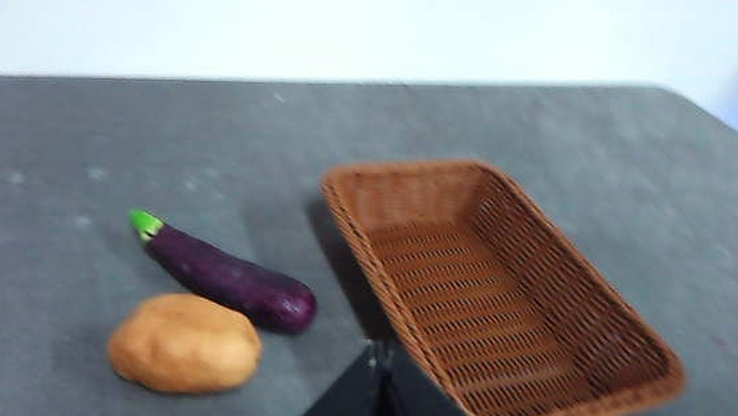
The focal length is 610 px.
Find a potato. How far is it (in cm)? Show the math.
Location: (181, 342)
Opposite edges: (108, 343), (261, 343)
Size in the image = 261 - 108 = 153 px
Real size ≈ 9.2 cm
Distance from the camera = focal length * real size / size in the image = 610 * 9.2 / 153 = 36.7 cm
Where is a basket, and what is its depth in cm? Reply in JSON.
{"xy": [490, 297], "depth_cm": 53.9}
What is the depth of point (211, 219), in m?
0.553
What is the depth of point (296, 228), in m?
0.570
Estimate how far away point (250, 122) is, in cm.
70.2
